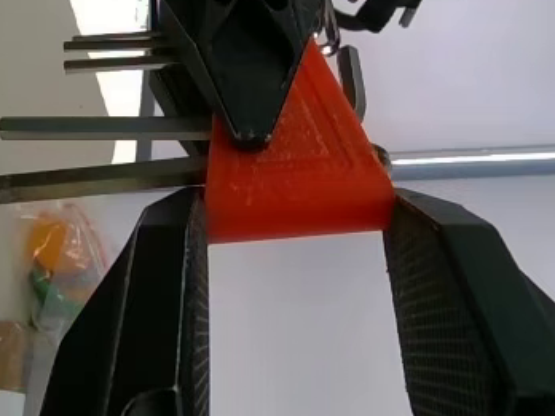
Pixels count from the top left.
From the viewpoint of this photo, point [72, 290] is 550 mm away.
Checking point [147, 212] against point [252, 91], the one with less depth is point [147, 212].
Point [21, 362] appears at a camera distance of 504 mm.
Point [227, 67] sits 108 mm from the camera.
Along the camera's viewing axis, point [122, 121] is 119 mm out.
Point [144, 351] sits 62 mm from the camera.
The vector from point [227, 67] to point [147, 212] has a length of 34 mm.
